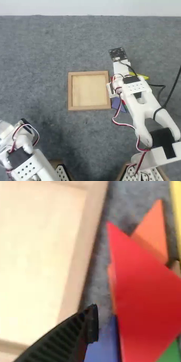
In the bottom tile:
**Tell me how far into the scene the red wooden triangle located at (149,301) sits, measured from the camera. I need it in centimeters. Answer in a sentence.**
In camera coordinates, the red wooden triangle located at (149,301) has a depth of 12.6 cm.

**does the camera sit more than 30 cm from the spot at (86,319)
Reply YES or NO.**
NO

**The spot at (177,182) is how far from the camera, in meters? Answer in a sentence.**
From where the picture was taken, the spot at (177,182) is about 0.132 m away.

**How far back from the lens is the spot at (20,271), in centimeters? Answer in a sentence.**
The distance between the lens and the spot at (20,271) is 15.4 cm.

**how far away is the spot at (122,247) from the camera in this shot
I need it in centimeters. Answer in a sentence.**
Seen from the camera, the spot at (122,247) lies at a depth of 12.6 cm.

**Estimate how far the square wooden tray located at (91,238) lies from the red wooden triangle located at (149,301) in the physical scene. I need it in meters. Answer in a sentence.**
Measured point to point, the red wooden triangle located at (149,301) and the square wooden tray located at (91,238) are 0.049 m apart.

